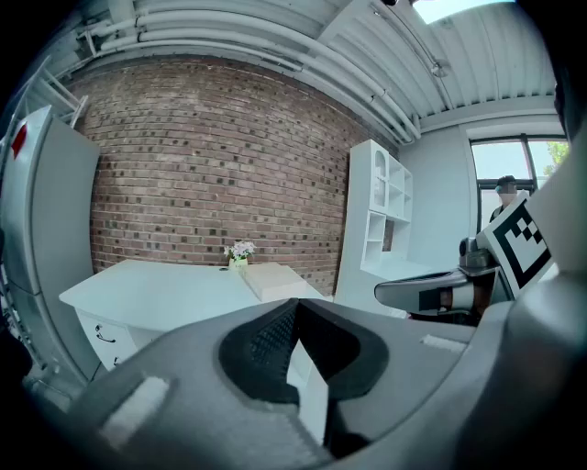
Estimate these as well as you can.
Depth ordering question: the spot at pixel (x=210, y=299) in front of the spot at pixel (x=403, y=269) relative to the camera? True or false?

true

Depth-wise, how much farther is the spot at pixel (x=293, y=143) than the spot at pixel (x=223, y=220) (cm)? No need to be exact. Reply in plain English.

Behind the spot at pixel (x=223, y=220), at a greater camera distance, sits the spot at pixel (x=293, y=143), by 15 centimeters.

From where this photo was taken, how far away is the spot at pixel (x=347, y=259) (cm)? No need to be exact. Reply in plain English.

The spot at pixel (x=347, y=259) appears at a camera distance of 122 centimeters.

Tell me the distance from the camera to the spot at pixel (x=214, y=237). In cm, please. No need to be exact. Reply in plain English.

Looking through the camera, the spot at pixel (x=214, y=237) is about 85 centimeters away.

